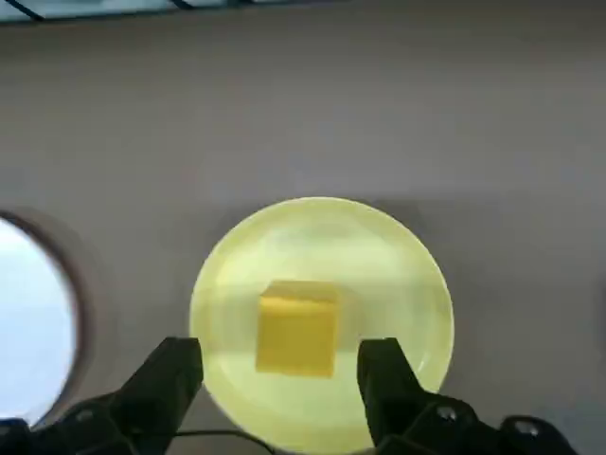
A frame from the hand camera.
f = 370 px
camera-to-spot at (529, 191) distance - 26.3 centimeters
estimated depth of the yellow cube at pixel (296, 329) - 22.4 centimeters
the yellow plate at pixel (397, 274) depth from viewpoint - 26.8 centimeters
the spot at (350, 337) camera range - 27.3 centimeters
the spot at (492, 336) observed depth - 27.0 centimeters
the spot at (420, 354) depth estimate - 26.6 centimeters
est. distance the yellow cube at pixel (296, 329) to the yellow plate at pixel (397, 274) - 9.0 centimeters
